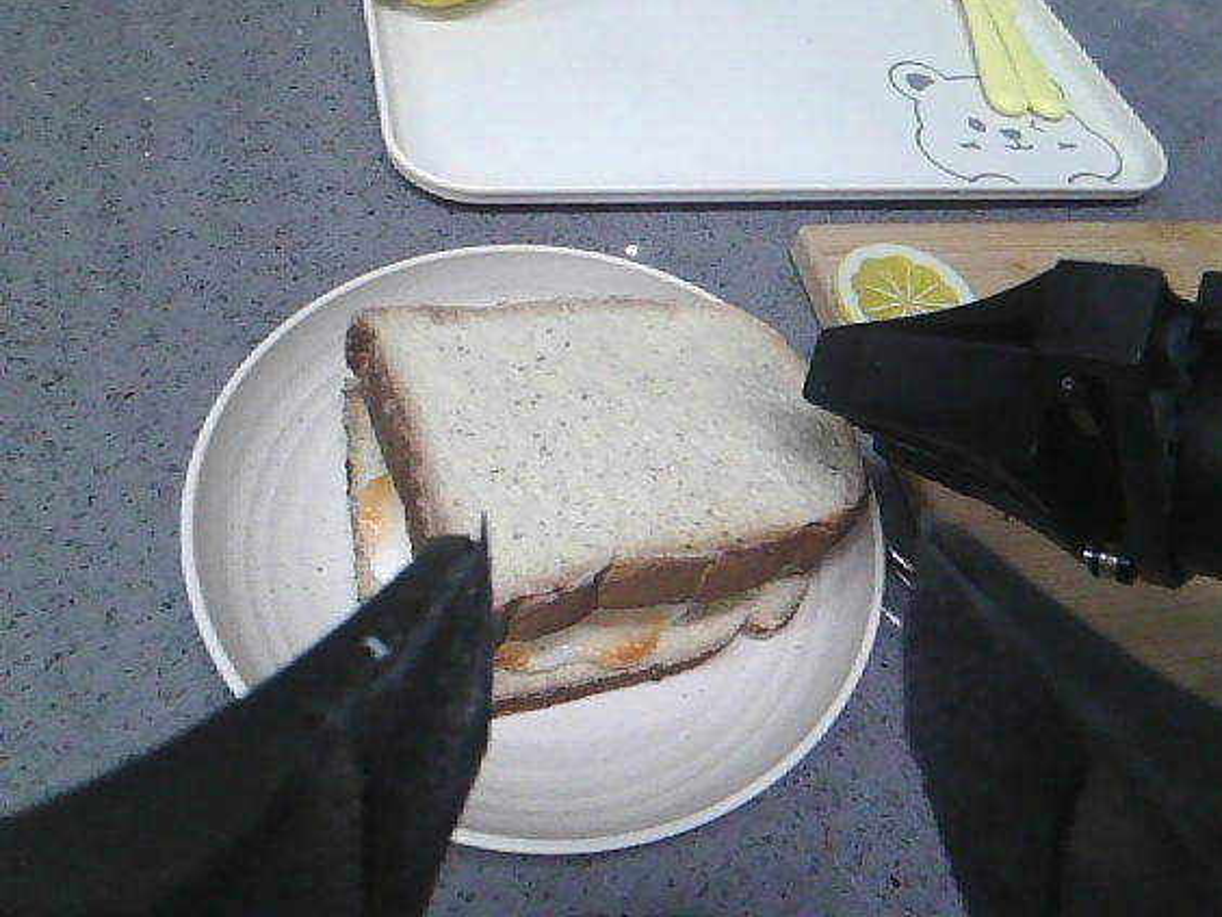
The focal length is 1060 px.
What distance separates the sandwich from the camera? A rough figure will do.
Around 29 cm.

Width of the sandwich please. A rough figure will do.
14 cm, roughly.

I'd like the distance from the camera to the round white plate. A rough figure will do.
Roughly 28 cm.

